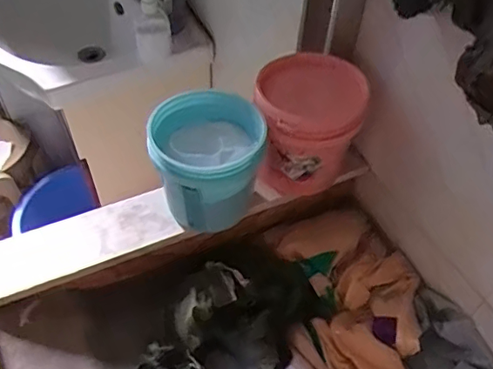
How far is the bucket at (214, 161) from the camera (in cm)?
55.9
